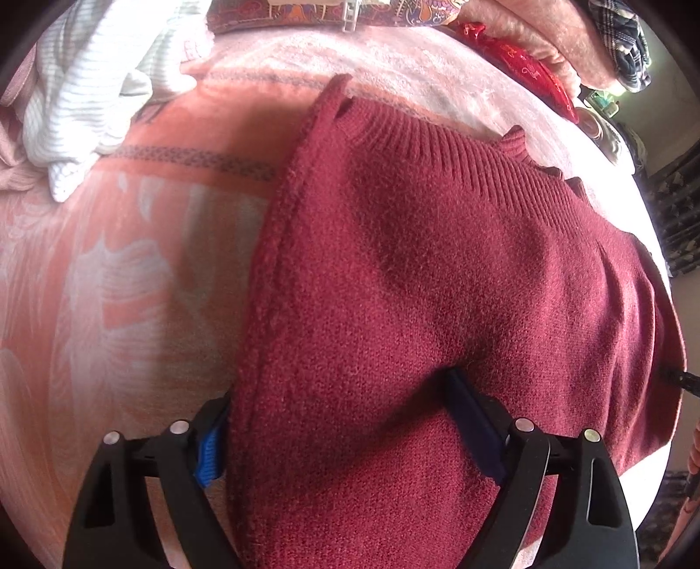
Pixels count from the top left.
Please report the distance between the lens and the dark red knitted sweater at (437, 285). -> 10.3 cm.
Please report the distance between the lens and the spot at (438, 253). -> 10.6 cm.
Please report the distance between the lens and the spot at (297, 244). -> 9.3 cm.
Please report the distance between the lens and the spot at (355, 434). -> 8.3 cm.
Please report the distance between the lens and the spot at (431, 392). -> 9.4 cm.
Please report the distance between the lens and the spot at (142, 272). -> 10.7 cm.
